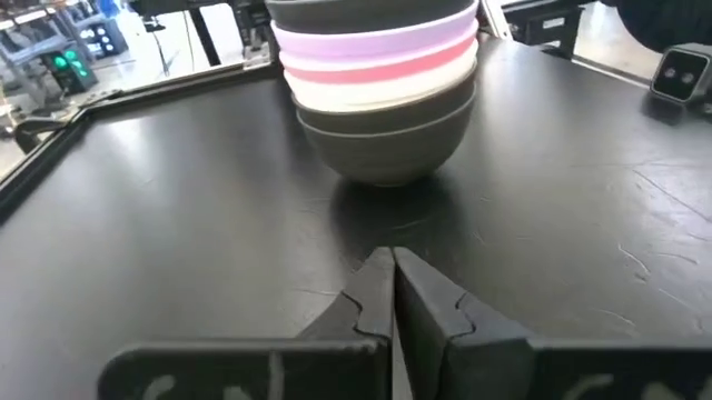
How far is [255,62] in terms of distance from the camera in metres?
0.69

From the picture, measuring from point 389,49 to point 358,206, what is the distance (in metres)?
0.14

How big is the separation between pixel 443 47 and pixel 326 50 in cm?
7.4

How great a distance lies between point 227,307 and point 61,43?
18.845ft

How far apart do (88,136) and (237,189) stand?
1.247 ft

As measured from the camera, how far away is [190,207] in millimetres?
359

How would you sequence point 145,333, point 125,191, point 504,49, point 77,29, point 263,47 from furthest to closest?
point 77,29
point 263,47
point 504,49
point 125,191
point 145,333

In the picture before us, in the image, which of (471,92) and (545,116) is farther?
(545,116)

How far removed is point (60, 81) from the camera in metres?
4.40

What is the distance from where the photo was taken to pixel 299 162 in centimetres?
39.2

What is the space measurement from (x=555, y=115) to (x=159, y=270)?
412 mm

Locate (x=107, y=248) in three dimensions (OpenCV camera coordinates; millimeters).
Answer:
(-231, 41, 328)

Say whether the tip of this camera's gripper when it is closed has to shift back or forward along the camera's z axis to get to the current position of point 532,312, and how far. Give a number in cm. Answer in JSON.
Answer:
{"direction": "forward", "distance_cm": 10.1}

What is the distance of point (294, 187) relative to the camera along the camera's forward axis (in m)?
0.36

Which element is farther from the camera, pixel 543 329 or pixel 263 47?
pixel 263 47

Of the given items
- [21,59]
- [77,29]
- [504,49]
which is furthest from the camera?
[77,29]

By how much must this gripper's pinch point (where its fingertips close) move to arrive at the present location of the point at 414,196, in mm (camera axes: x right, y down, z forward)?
(38, -26, 206)

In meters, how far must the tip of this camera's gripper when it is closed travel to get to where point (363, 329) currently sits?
0.05

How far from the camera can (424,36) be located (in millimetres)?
216

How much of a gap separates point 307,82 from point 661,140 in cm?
31.3

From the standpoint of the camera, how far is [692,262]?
218mm

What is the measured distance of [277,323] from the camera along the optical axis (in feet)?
0.77

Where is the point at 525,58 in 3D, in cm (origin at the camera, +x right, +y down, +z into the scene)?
(24.5, -21.4, 52.6)

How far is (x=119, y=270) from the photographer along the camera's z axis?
0.30 metres

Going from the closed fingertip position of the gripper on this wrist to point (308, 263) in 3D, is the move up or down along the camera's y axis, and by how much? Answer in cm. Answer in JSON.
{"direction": "down", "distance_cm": 2.6}

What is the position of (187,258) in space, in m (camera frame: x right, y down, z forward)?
(-0.143, 0.045, 0.299)

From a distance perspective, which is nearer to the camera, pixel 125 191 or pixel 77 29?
pixel 125 191
